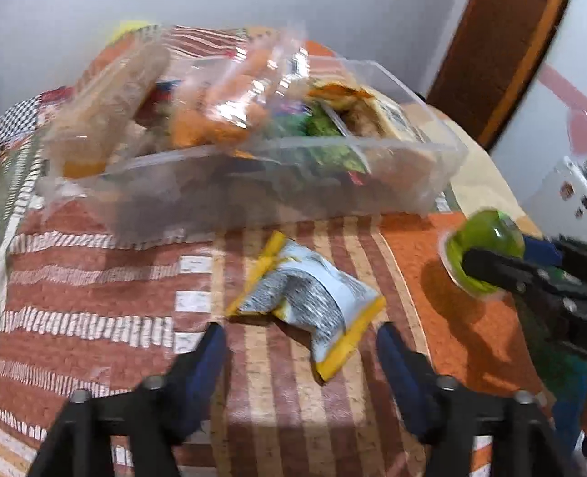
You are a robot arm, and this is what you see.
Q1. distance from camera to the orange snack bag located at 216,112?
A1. 12.2 cm

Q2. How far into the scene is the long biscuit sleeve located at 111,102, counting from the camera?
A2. 10.6 cm

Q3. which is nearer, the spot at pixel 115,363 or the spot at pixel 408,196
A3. the spot at pixel 115,363

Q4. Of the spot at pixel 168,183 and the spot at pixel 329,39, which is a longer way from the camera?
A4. the spot at pixel 329,39

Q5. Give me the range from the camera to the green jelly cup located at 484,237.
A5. 12.9 cm

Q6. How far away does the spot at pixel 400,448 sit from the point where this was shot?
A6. 10.7 cm

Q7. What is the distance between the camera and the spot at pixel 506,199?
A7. 27.8 cm

